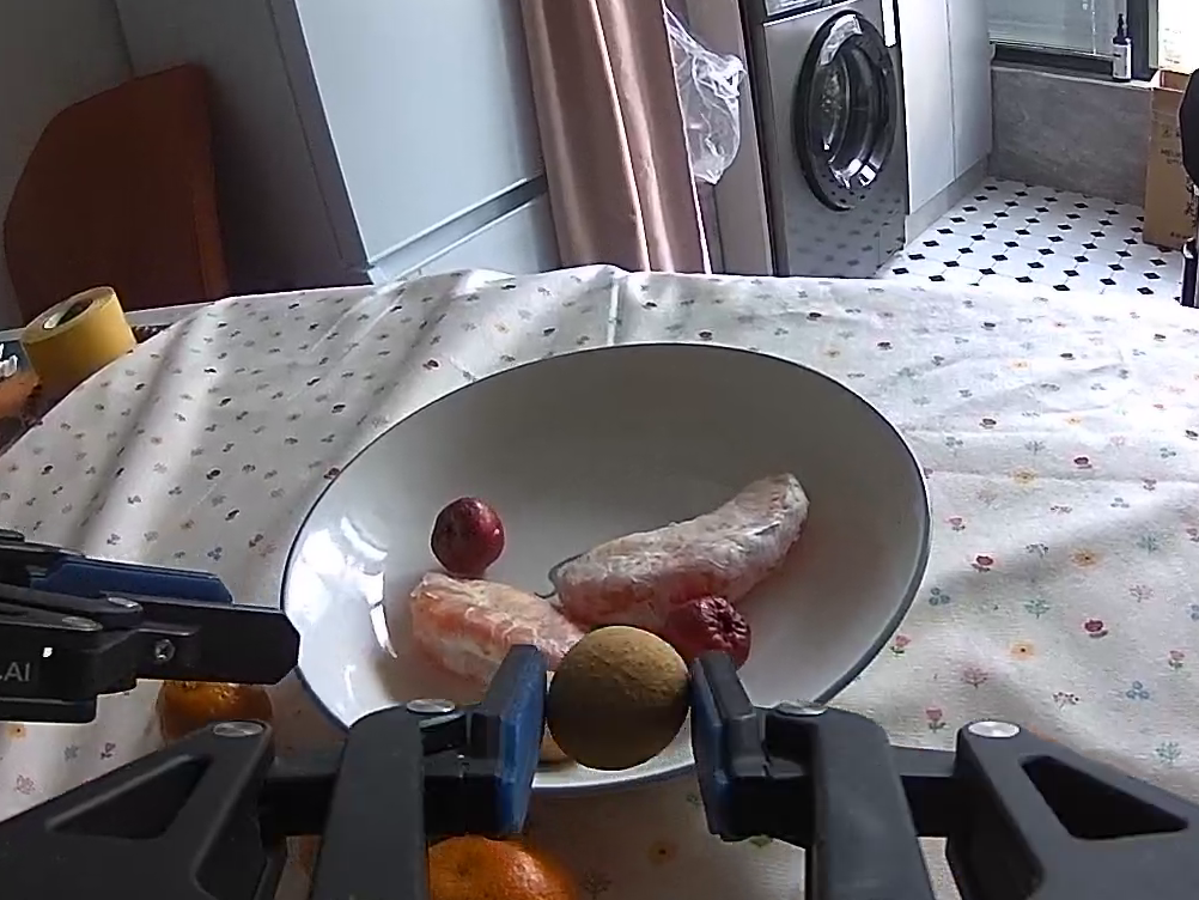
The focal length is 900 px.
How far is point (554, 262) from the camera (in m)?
1.307
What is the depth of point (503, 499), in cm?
34.3
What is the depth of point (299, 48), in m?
0.913
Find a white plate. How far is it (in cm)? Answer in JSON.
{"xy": [595, 445], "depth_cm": 35.2}
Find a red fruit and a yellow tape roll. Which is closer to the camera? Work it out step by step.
Red fruit: at (707, 624), depth: about 24.9 cm
Yellow tape roll: at (83, 332), depth: about 52.5 cm
Depths: 24.9 < 52.5
Answer: red fruit
